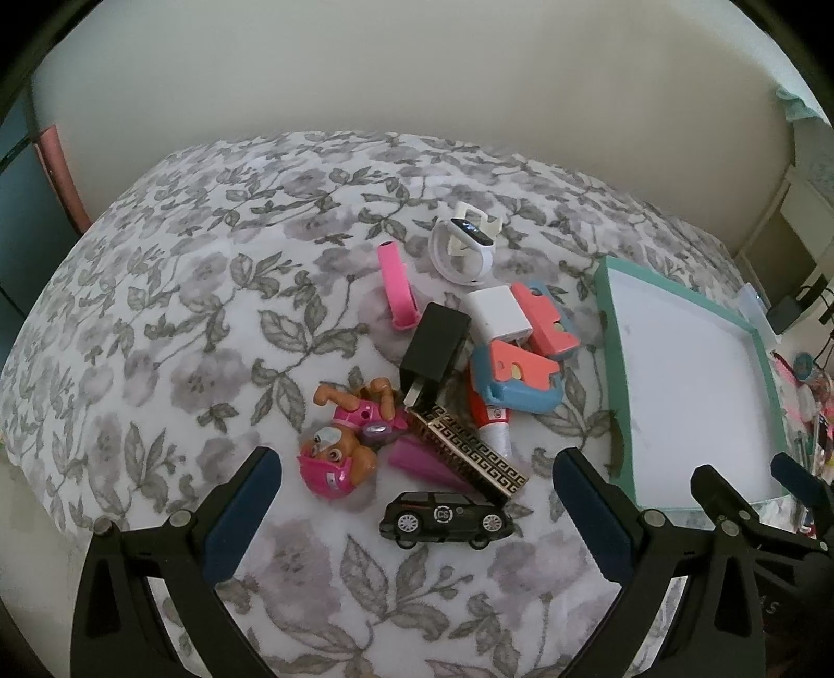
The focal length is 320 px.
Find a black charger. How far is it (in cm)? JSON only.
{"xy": [436, 350], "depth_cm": 19.4}
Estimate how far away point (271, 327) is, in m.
0.242
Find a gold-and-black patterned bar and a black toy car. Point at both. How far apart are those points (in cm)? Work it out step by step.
Gold-and-black patterned bar: pixel (475, 449), depth ≈ 17.8 cm
Black toy car: pixel (446, 519), depth ≈ 15.1 cm
Offset in the image plane ≈ 3.6 cm
Depth offset = 17.8 − 15.1 = 2.7 cm
Distance = √(offset in the image plane² + depth offset²) = √(3.6² + 2.7²) = 4.5 cm
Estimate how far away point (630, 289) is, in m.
0.282
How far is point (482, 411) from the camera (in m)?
0.199
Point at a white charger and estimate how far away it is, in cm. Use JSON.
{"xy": [495, 313], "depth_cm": 22.6}
